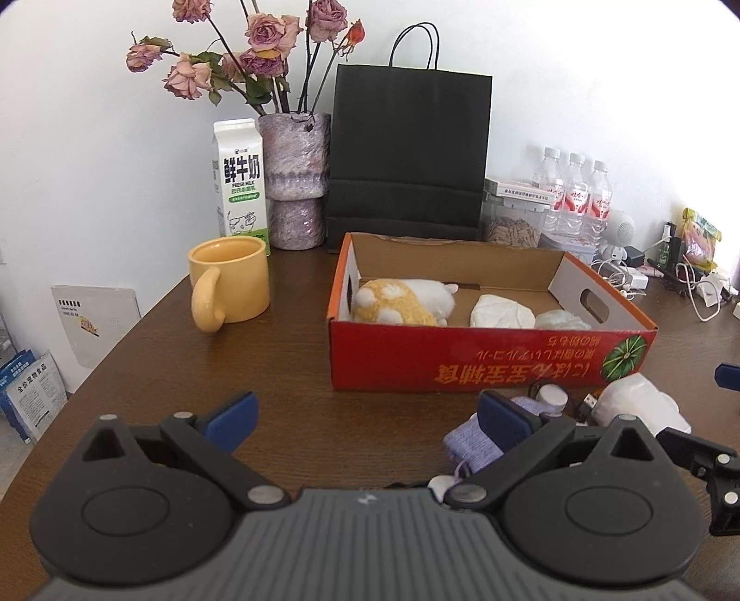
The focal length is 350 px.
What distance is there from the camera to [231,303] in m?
0.361

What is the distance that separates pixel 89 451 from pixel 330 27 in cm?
51.4

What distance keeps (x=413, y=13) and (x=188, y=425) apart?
71.2 centimetres

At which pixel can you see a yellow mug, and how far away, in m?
(229,282), 0.346 m

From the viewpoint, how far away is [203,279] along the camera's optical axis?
0.316 metres

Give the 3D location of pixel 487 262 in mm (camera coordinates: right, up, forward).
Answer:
(167, 64, 462)

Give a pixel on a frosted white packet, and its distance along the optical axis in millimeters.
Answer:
(638,402), 206 millimeters

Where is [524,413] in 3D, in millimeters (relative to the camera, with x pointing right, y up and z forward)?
(52, -35, 104)

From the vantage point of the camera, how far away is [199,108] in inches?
22.11

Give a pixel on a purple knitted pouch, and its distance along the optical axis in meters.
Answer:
[467, 441], 0.198 meters

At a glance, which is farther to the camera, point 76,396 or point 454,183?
point 454,183

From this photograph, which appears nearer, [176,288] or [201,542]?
[201,542]

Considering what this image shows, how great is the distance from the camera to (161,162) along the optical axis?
0.615 m

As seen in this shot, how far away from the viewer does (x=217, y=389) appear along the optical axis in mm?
279

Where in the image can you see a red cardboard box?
(485, 360)

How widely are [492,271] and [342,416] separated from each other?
1.041ft

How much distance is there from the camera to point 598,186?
56.5cm

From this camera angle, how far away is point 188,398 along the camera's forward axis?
10.41 inches

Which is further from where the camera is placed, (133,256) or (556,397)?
(133,256)

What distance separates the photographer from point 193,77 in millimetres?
353

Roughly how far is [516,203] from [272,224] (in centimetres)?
41.7
